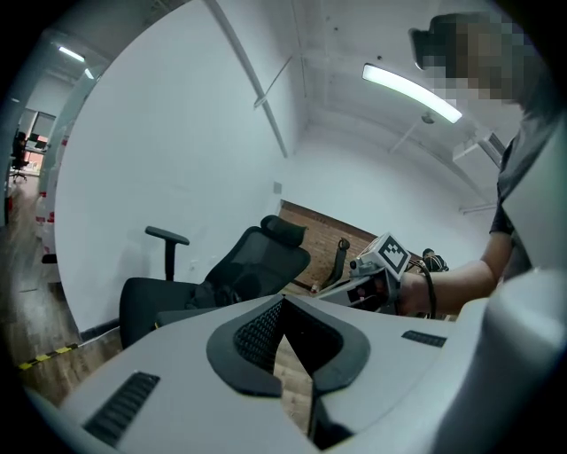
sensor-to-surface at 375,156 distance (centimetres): 204
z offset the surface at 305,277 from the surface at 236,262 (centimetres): 163
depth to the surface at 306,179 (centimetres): 227
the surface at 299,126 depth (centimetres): 198
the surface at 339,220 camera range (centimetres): 222
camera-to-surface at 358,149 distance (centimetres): 210
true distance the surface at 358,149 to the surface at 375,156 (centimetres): 35
